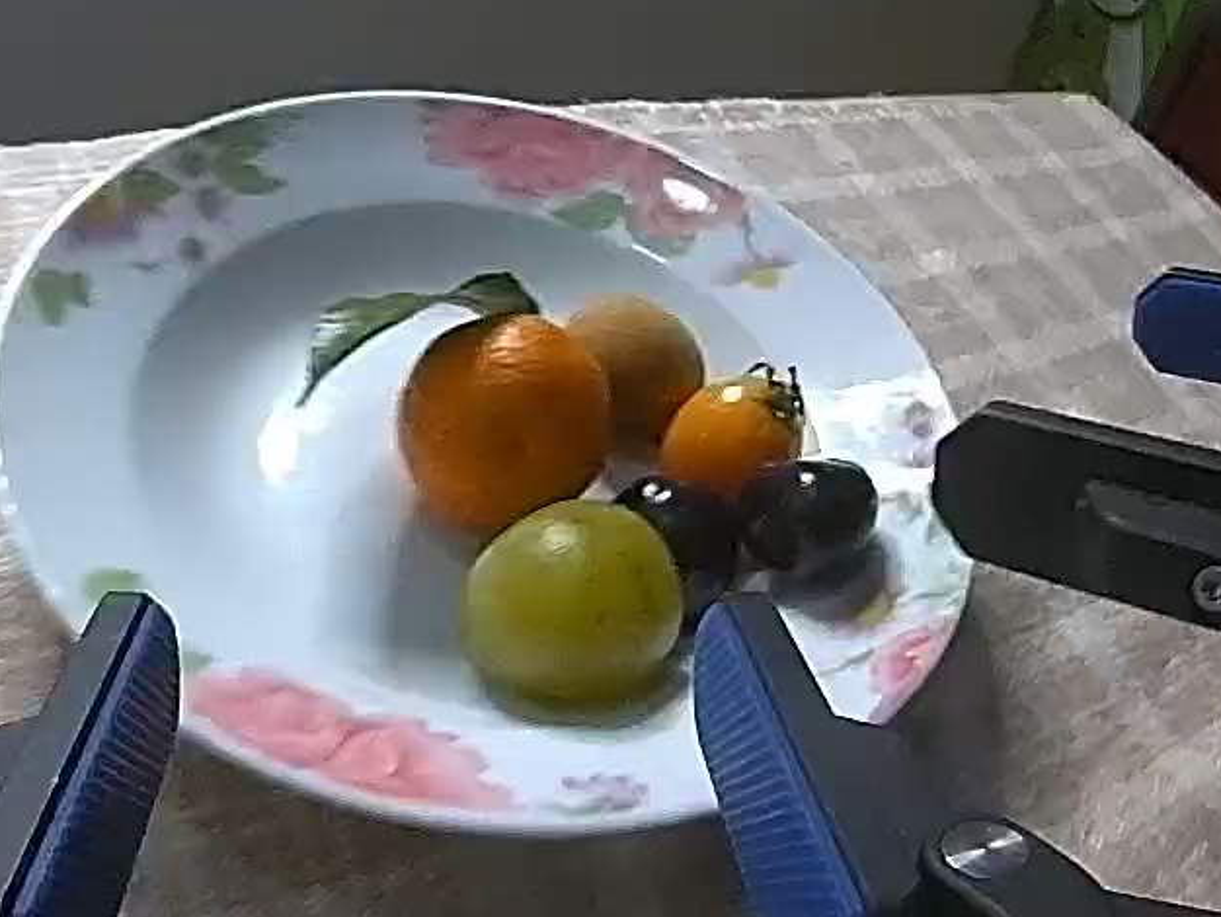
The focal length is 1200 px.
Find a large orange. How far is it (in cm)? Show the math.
Pixel: (510, 398)
Edge pixels: (405, 463), (601, 371)
Apparent size = √((601 - 405)² + (463 - 371)²) = 217 px
Physical size ≈ 3.6 cm
Distance from the camera = focal length · physical size / apparent size = 1200 · 3.6 / 217 = 19.9 cm
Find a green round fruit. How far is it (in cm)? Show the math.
Pixel: (574, 601)
Edge pixels: (465, 602), (683, 602)
Apparent size = 683 - 465 = 218 px
Physical size ≈ 3.3 cm
Distance from the camera = focal length · physical size / apparent size = 1200 · 3.3 / 218 = 18.2 cm
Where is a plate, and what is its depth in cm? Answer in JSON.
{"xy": [151, 443], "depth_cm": 20.2}
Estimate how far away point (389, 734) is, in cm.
15.8
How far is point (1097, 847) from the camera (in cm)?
17.8
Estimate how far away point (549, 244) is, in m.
0.262
